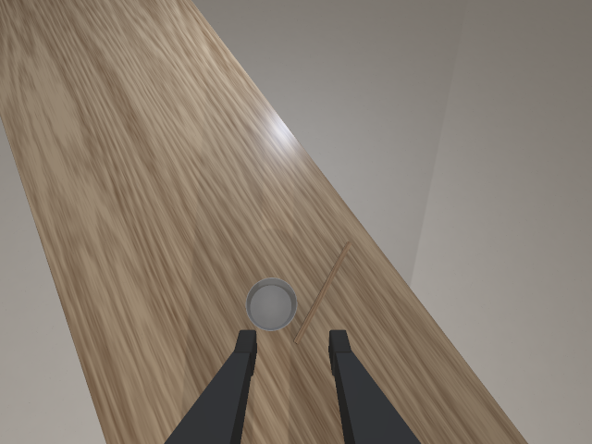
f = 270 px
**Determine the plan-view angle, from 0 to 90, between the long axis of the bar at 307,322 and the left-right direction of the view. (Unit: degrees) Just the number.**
59

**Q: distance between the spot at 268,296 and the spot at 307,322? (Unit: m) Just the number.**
0.080

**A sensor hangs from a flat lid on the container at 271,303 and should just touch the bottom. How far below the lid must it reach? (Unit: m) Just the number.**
0.038

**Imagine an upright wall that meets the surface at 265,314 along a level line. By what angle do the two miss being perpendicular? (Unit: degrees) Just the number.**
0

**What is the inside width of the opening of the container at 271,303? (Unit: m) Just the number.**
0.080

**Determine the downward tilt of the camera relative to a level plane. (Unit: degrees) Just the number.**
65

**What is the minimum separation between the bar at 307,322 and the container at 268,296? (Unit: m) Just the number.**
0.023

